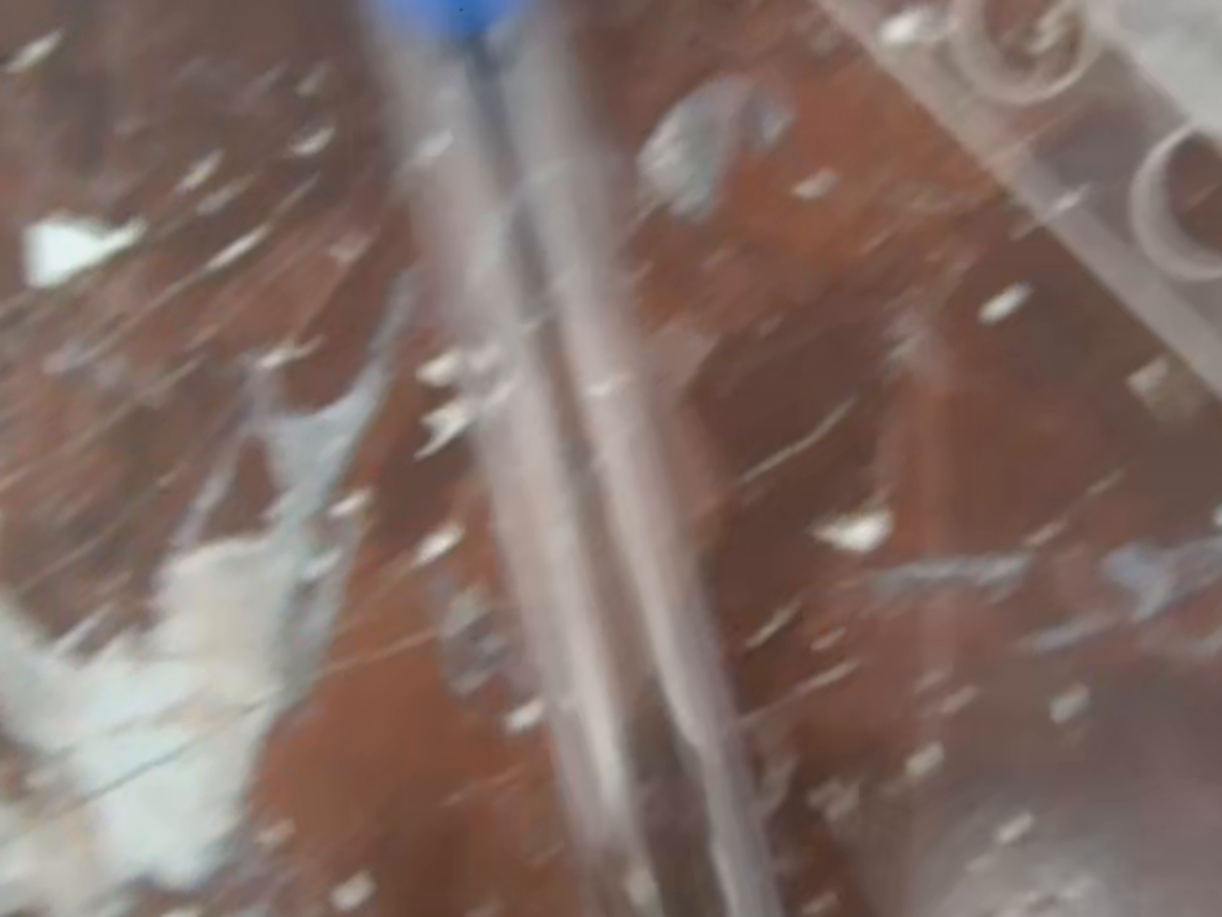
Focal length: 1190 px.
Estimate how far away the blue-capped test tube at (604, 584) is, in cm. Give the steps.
Actual size: about 1.5 cm
Edges: (515, 606), (693, 564)
Size in the image = sqrt((693 - 515)^2 + (606 - 564)^2) = 183 px
Distance = focal length * actual size / size in the image = 1190 * 1.5 / 183 = 9.8 cm
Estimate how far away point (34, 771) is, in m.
0.098
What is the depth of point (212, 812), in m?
0.098
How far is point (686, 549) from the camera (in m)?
0.097
